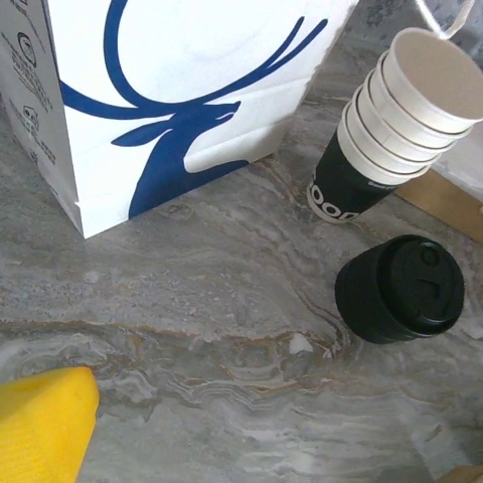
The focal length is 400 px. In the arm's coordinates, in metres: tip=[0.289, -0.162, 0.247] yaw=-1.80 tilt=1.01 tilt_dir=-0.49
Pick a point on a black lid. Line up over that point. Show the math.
Black lid: at (420, 276)
Going straight down, the gripper lands at: (174, 439)
Error right in the picture: about 0.171 m
Error up in the picture: about 0.120 m
Picture right, in the arm's axes = (cos(yaw), sin(yaw)) = (cos(-1.80), sin(-1.80)) = (-0.227, -0.974)
Picture up, in the arm's axes = (-sin(yaw), cos(yaw)) = (0.974, -0.227)
Move = error right * picture right + error up * picture up = 0.171 * (-0.227, -0.974) + 0.120 * (0.974, -0.227) = (0.078, -0.194) m
Goal = tip + move = (0.289, -0.162) + (0.078, -0.194) = (0.367, -0.356) m
Distance to move = sqrt(0.078^2 + (-0.194)^2) = 0.209 m
Lined up before the move (within 0.02 m)? 0.209 >= 0.02, so no
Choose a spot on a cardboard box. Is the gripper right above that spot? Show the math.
Cardboard box: at (431, 193)
Going straight down, the gripper lands at: (174, 439)
Error right in the picture: about 0.243 m
Error up in the picture: about 0.251 m
Picture right, in the arm's axes = (cos(yaw), sin(yaw)) = (cos(-1.80), sin(-1.80)) = (-0.227, -0.974)
Picture up, in the arm's axes = (-sin(yaw), cos(yaw)) = (0.974, -0.227)
Move = error right * picture right + error up * picture up = 0.243 * (-0.227, -0.974) + 0.251 * (0.974, -0.227) = (0.189, -0.294) m
Goal = tip + move = (0.289, -0.162) + (0.189, -0.294) = (0.478, -0.456) m
Distance to move = sqrt(0.189^2 + (-0.294)^2) = 0.350 m
Lined up (within 0.02 m)? 0.350 >= 0.02, so no
